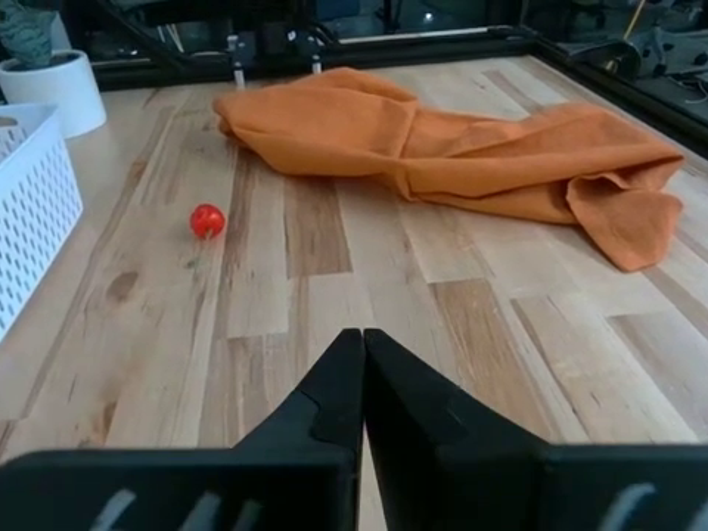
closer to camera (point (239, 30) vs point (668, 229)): Point (668, 229).
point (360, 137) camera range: 17.7 inches.
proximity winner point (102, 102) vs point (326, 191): Point (326, 191).
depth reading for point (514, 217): 14.4 inches.
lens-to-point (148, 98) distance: 24.0 inches.
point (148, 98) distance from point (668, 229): 23.2 inches.
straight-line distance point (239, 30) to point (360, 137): 14.9 inches.
